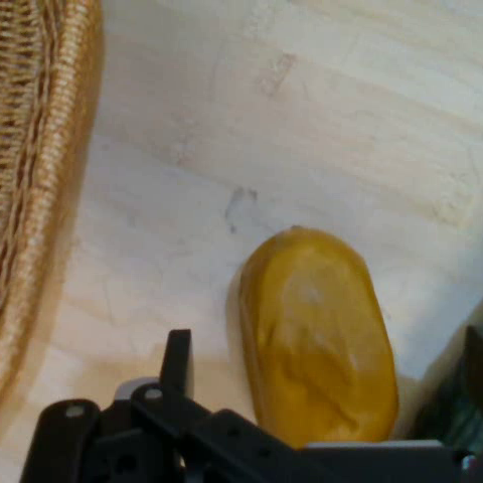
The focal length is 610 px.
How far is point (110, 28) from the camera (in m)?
0.302
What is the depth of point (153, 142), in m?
0.286
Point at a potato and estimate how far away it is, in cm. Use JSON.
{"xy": [317, 333], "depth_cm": 20.7}
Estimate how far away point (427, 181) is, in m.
0.270
